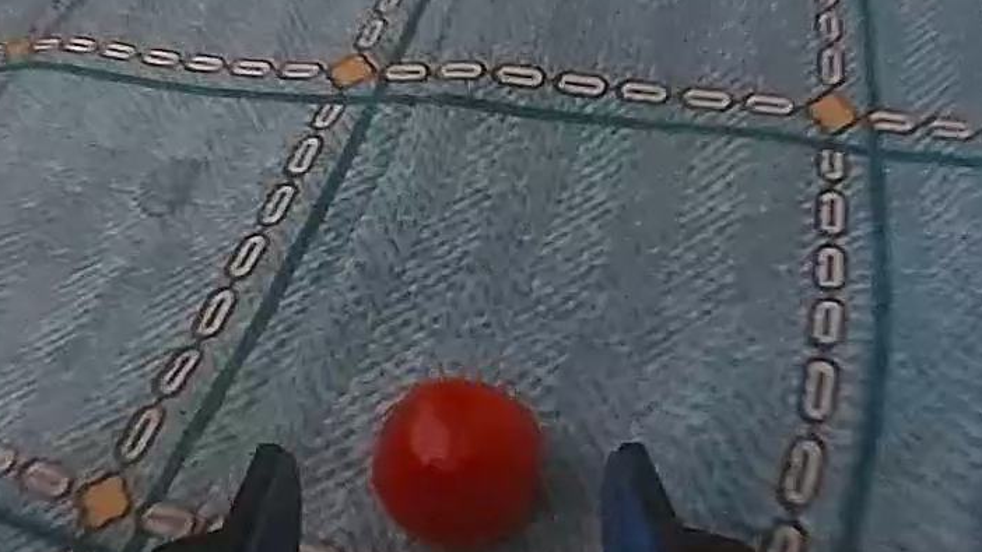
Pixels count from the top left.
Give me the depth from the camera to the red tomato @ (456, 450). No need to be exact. The red tomato @ (456, 450) sits about 5 in away.
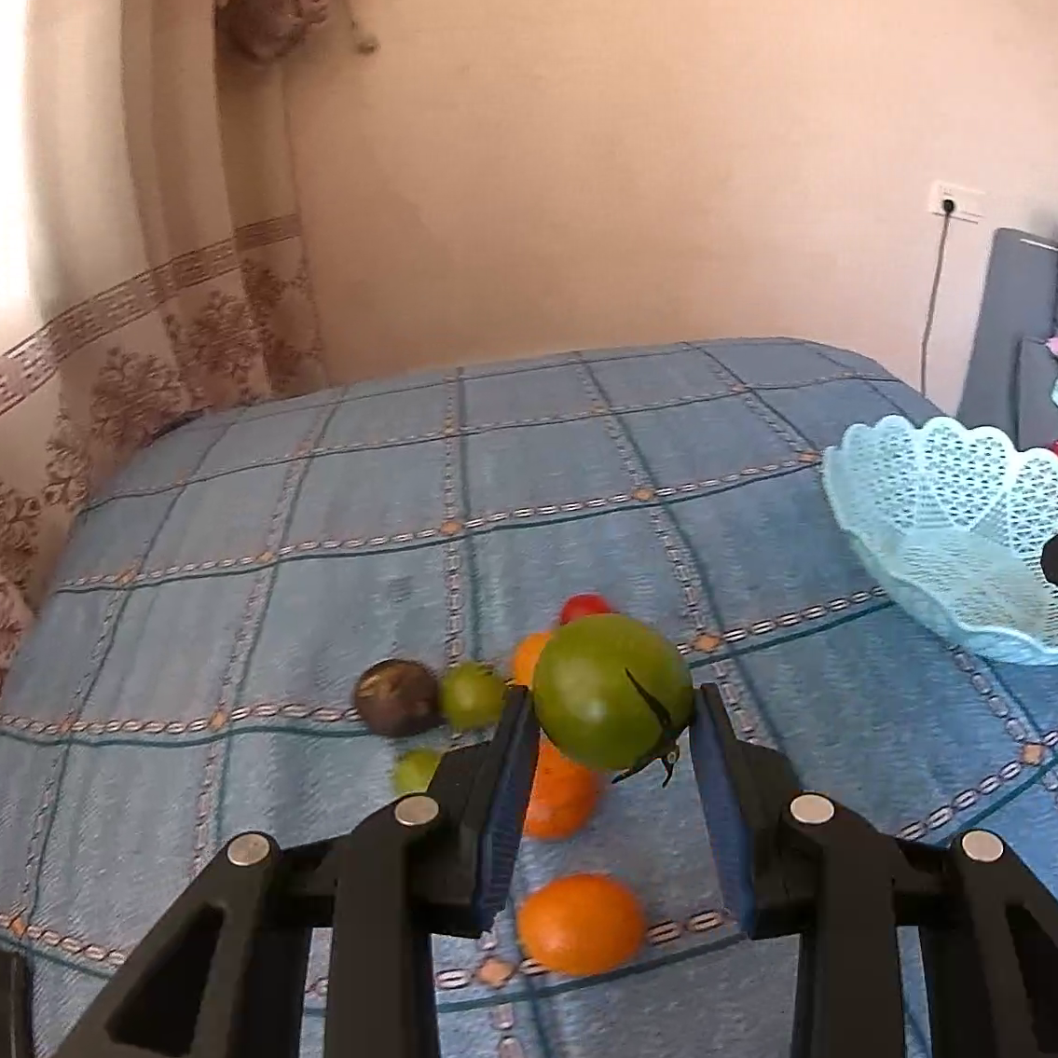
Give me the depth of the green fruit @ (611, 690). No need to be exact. The green fruit @ (611, 690) sits about 4 in away.
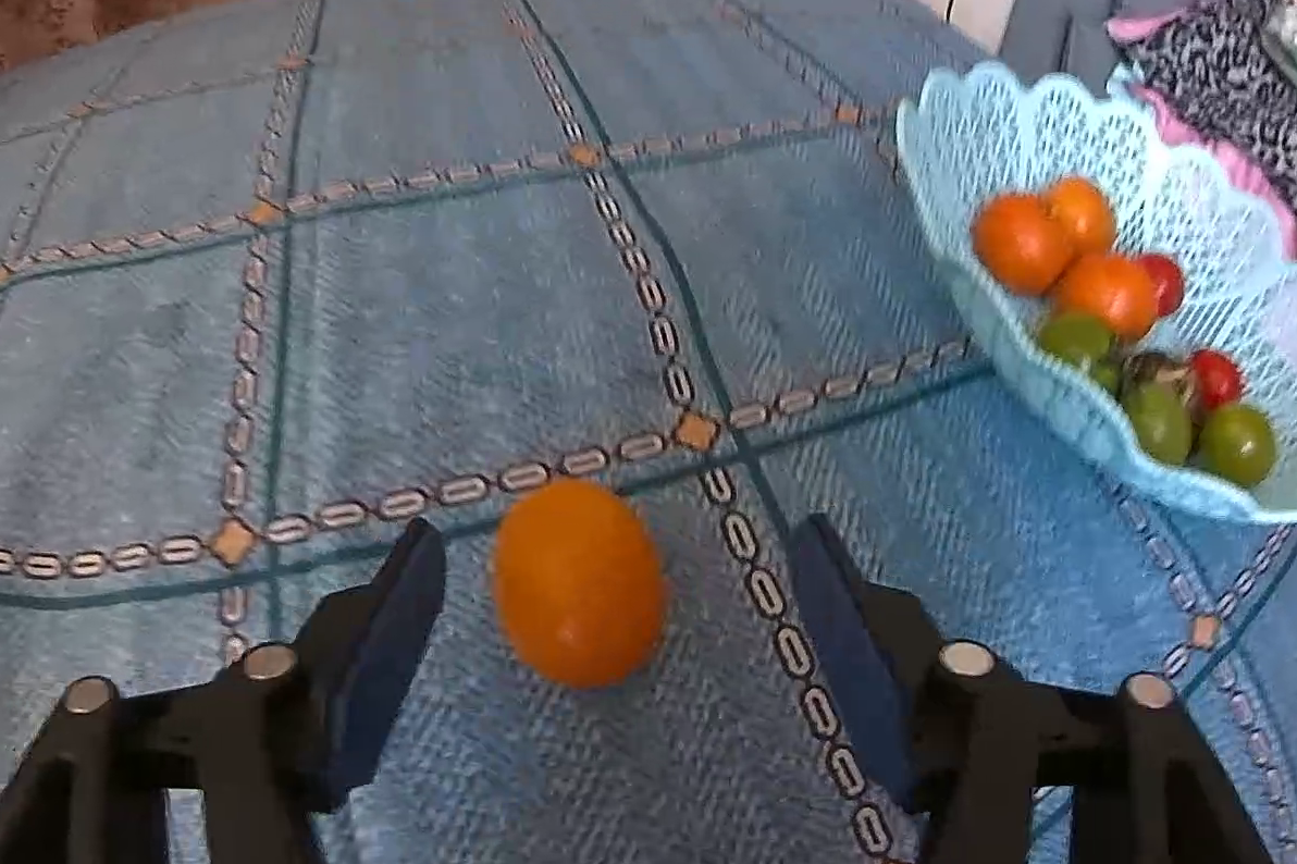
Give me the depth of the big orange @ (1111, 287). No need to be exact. The big orange @ (1111, 287) sits about 7 in away.
